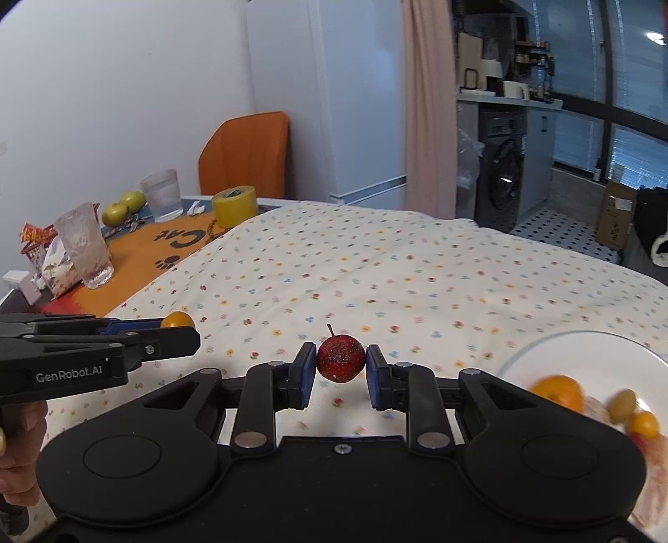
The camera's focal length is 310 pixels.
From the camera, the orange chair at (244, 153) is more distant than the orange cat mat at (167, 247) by 61.0 cm.
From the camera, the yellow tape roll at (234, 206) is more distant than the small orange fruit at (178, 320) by 30.8 cm.
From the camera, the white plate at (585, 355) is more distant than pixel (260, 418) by 11.3 cm.
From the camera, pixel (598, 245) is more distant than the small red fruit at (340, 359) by 152.3 cm.
